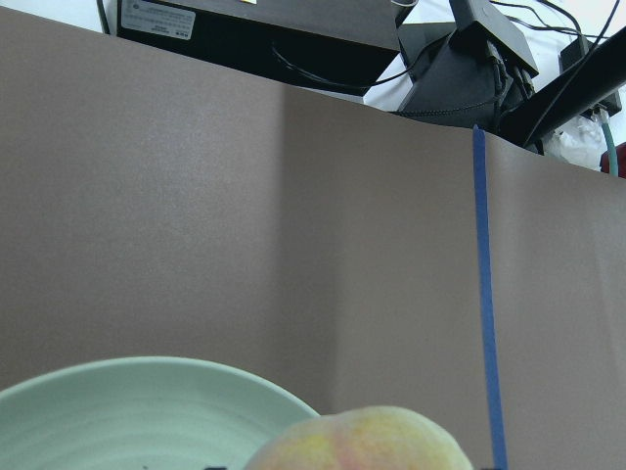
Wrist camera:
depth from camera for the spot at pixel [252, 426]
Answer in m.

0.21 m.

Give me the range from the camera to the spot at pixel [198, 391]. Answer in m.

0.20 m.

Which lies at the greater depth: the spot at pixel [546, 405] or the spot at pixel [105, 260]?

The spot at pixel [546, 405].

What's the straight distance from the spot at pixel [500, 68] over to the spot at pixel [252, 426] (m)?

0.44 m.

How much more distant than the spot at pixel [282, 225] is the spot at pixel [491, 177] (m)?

0.08 m.

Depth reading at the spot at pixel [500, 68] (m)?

0.47 m.

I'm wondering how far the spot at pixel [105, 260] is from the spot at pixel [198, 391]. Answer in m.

0.08 m.

